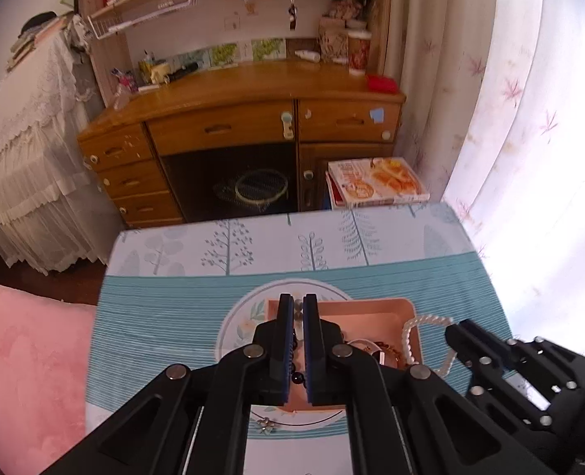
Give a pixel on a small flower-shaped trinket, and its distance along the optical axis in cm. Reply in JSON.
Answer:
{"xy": [267, 424], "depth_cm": 23.7}

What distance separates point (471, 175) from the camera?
1.554 feet

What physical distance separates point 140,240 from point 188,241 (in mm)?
107

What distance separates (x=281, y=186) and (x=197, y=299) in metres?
0.85

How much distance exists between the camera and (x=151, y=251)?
399 millimetres

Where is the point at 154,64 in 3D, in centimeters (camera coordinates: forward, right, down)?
(86.5, -67.2, -82.3)

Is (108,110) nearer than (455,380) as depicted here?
No

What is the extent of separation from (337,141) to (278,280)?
592mm

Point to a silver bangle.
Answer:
[368,344]

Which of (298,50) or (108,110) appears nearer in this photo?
(108,110)

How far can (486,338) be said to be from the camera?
4.96 inches

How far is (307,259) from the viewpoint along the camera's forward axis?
14.99 inches

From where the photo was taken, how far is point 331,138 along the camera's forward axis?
77.4 centimetres

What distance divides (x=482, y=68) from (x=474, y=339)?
62.2cm

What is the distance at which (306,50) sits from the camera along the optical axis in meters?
0.92

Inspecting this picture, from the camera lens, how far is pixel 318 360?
0.07 m

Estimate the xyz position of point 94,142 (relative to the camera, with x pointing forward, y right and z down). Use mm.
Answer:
(671, -735, -346)

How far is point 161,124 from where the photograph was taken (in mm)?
686

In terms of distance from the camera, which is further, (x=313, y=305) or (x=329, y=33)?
(x=329, y=33)
